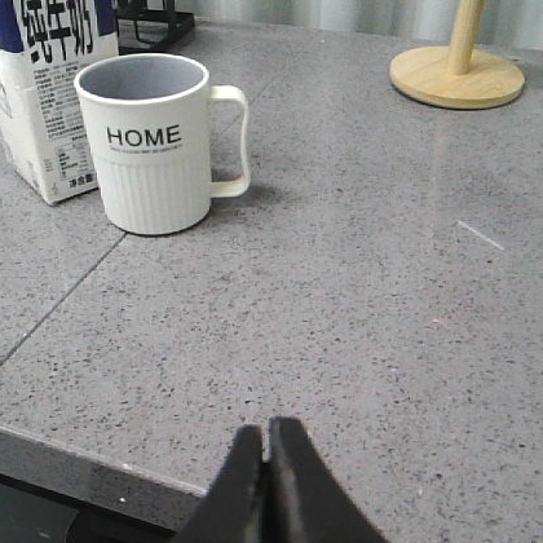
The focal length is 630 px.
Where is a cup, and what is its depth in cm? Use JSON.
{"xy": [142, 102], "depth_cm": 36.9}
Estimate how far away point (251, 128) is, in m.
0.56
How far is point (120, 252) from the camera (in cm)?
41.9
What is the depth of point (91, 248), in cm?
42.4
